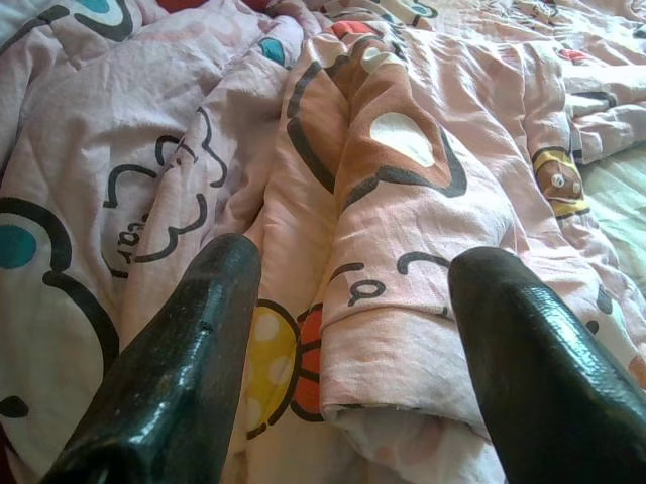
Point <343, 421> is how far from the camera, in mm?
149 millimeters.

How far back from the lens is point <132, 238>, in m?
0.255 meters.

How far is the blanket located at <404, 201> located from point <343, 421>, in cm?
10.6 centimeters.

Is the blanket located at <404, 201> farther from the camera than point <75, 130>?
No.

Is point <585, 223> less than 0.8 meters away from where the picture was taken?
Yes.

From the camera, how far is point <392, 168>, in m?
0.213 meters.

